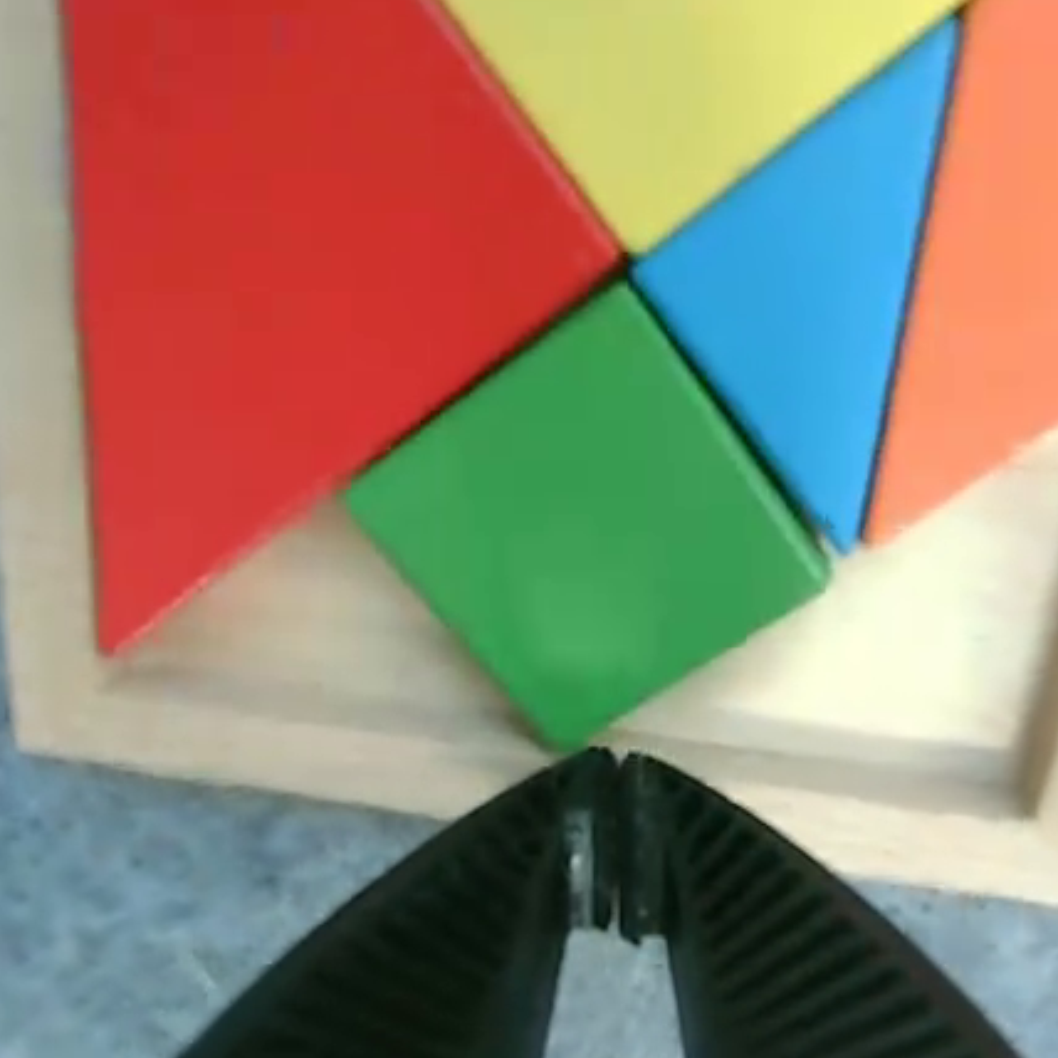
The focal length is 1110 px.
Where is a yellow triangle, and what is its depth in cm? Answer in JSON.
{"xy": [668, 77], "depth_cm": 9.4}
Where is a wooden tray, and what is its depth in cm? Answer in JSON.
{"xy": [248, 747], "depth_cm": 12.1}
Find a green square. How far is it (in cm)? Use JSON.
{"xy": [584, 507], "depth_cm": 10.8}
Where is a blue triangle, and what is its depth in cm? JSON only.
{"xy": [829, 347], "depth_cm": 10.2}
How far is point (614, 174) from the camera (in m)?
0.10
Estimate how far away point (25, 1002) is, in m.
0.14
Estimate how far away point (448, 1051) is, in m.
0.08
